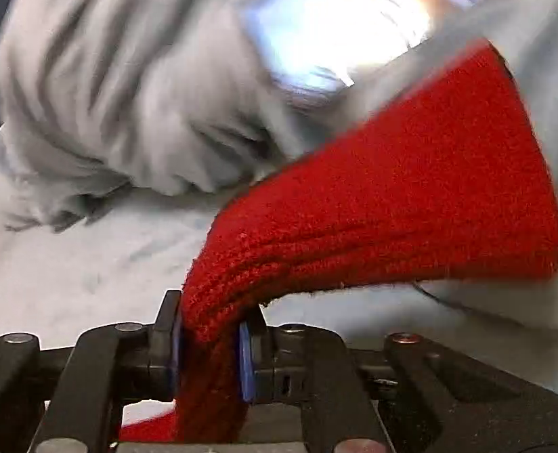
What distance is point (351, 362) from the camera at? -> 8.9 centimeters
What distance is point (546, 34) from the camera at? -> 16.8 centimeters
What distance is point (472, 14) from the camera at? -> 18.8 centimeters
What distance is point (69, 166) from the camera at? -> 57.8 centimeters
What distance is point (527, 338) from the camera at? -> 21.4 centimeters
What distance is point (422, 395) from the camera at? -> 7.6 centimeters
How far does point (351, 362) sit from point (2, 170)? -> 77.8 centimeters
